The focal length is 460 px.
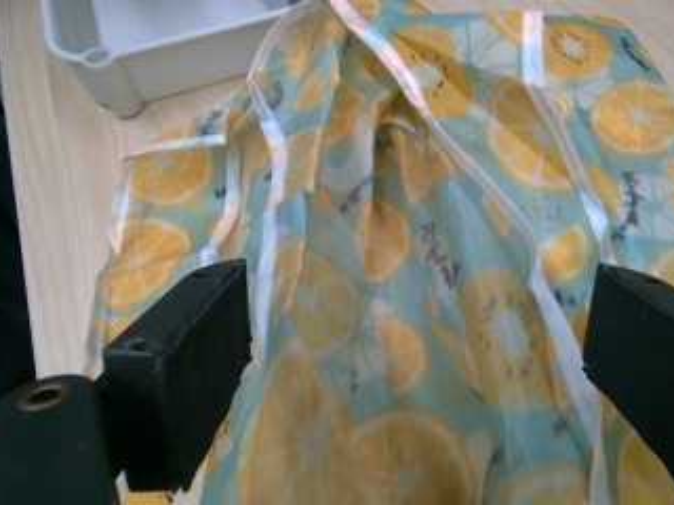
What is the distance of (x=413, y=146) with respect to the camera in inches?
9.24

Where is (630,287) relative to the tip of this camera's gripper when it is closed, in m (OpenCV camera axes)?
(0.036, 0.000, -0.032)

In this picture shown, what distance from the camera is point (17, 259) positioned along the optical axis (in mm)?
301

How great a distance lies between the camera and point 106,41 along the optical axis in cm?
32.3

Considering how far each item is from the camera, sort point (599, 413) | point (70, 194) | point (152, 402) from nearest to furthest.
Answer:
point (152, 402)
point (599, 413)
point (70, 194)

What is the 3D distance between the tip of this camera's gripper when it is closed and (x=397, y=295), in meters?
0.095

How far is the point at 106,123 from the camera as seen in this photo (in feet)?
0.913

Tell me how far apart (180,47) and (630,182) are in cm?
25.0

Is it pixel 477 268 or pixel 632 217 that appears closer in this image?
pixel 477 268

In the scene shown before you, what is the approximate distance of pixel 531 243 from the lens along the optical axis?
14.6 cm

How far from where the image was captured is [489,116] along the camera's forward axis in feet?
0.619

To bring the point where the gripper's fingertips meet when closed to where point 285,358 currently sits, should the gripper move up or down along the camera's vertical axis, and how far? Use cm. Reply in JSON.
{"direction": "down", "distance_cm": 2.9}

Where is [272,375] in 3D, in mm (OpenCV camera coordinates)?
(-21, 40, 151)

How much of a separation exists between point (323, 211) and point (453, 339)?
0.075m

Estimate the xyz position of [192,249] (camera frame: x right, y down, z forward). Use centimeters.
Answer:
(-6.7, -0.1, 22.0)

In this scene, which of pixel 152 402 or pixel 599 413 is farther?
pixel 599 413

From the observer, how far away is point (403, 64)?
197 millimetres

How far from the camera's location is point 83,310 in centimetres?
21.6

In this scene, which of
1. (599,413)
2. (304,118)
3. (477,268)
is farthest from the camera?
(304,118)

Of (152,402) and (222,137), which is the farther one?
(222,137)

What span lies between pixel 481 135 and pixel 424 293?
2.83 inches

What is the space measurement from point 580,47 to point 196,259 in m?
0.255

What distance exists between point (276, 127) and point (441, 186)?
0.077 metres

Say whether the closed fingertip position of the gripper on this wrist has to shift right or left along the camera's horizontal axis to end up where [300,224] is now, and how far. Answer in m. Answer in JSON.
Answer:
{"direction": "left", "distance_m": 0.031}

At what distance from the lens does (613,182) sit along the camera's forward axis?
224 millimetres

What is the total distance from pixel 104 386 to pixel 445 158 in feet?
0.511

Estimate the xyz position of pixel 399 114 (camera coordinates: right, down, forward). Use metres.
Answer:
(0.033, -0.072, 0.236)
